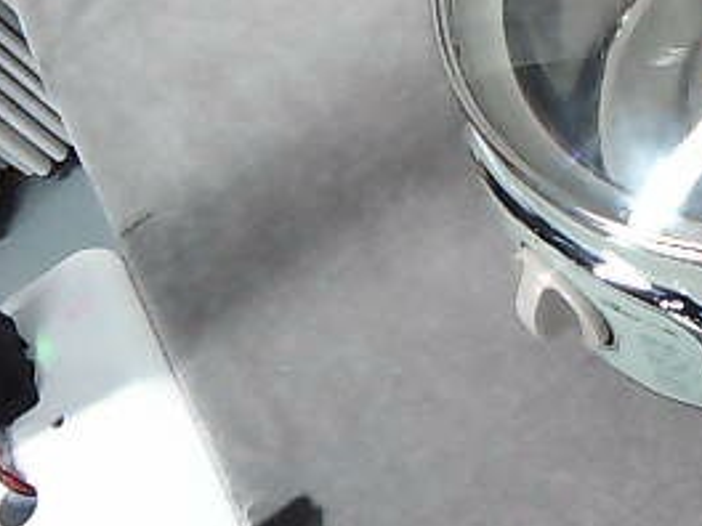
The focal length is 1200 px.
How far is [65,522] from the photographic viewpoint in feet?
1.696

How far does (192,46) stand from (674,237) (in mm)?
380

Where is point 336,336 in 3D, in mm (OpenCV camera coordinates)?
(-6, 30, 499)

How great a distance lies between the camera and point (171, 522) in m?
0.492

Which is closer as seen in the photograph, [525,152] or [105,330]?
[525,152]

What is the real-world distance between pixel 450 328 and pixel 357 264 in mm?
57

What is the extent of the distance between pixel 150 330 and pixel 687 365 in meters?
0.279

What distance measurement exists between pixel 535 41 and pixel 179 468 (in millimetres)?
230

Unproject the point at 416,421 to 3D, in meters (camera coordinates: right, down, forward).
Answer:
(0.025, 0.060, 0.462)

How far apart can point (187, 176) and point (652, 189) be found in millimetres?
251

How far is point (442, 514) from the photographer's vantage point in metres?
0.438

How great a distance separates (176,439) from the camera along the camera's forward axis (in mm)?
510

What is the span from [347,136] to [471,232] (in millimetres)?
89

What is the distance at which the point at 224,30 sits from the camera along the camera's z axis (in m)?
0.621

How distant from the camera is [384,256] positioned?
50.7cm

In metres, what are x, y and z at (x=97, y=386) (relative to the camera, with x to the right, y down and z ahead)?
(-0.107, 0.053, 0.545)

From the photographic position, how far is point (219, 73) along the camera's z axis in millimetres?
607

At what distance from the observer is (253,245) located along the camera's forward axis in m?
0.543

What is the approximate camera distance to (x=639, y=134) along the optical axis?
0.422m
